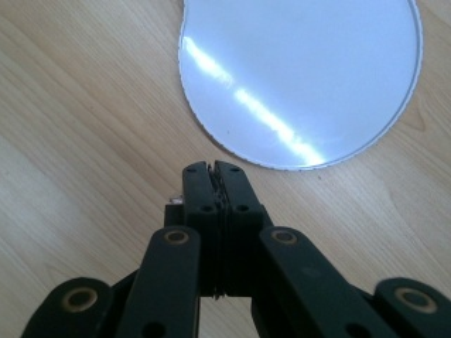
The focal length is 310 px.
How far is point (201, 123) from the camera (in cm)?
22.5
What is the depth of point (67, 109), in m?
0.246
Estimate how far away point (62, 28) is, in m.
0.242
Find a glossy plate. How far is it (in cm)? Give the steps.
Pixel: (300, 68)
Opposite edges: (184, 84), (414, 84)
Size in the image = 414 − 184 = 230 px
Real size ≈ 16.2 cm
Depth = focal length × real size ÷ size in the image = 310 × 16.2 ÷ 230 = 21.8 cm
